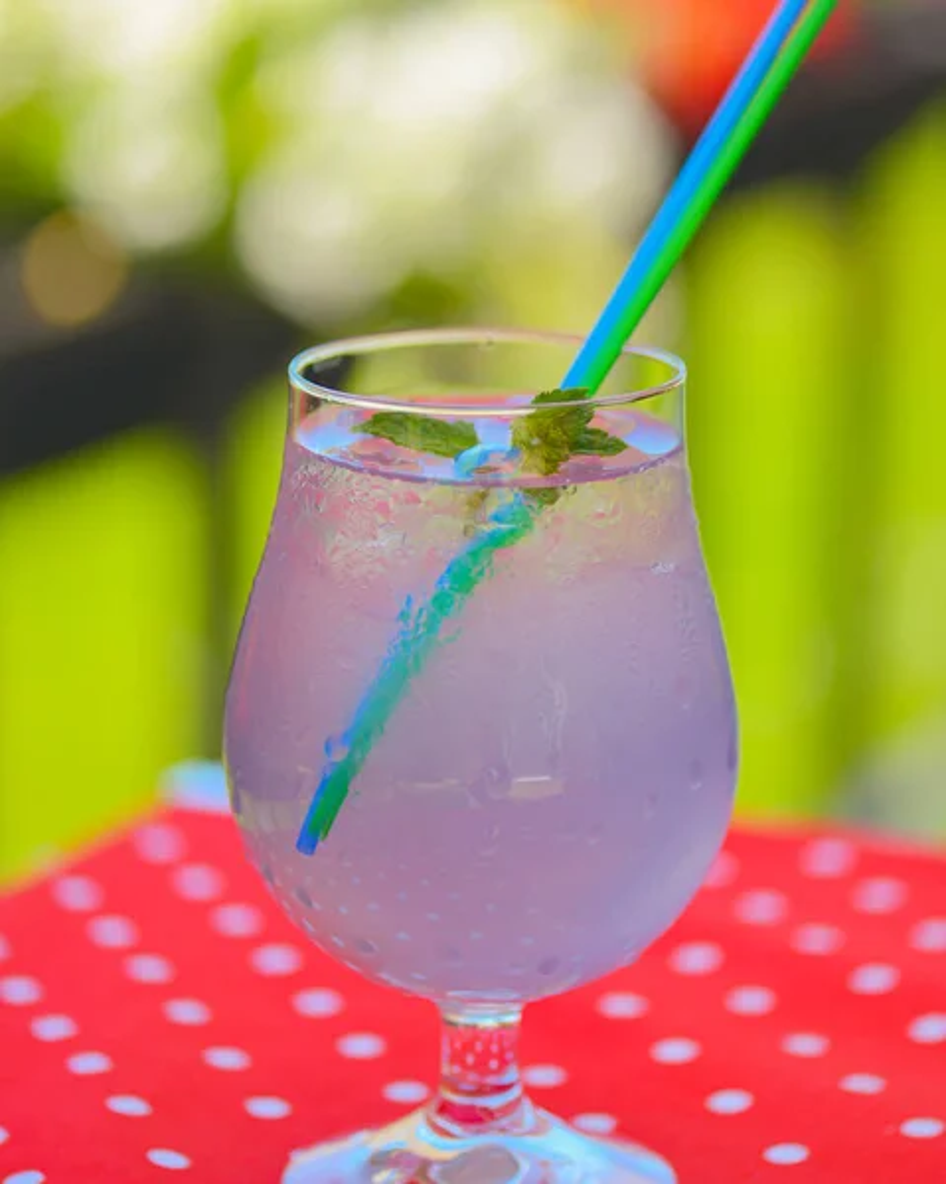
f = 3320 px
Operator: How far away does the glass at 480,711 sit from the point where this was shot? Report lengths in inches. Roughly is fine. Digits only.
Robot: 22
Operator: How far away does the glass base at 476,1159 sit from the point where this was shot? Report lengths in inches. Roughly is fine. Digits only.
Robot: 23
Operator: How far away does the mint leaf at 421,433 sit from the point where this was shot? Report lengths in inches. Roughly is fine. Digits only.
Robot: 22
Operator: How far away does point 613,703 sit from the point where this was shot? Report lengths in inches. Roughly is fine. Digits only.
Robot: 22
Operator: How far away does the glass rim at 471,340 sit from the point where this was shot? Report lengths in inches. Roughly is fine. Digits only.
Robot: 24
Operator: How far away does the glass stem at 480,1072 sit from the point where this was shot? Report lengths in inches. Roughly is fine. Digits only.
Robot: 24
